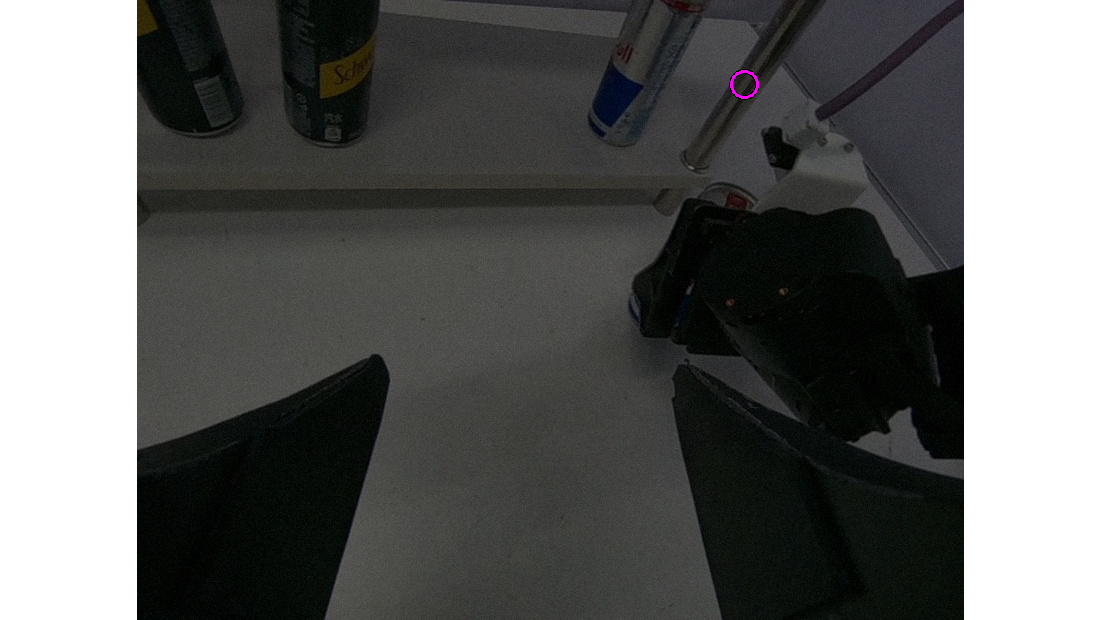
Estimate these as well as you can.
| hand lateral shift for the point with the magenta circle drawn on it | 156 mm to the right |
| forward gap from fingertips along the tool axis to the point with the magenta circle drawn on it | 310 mm |
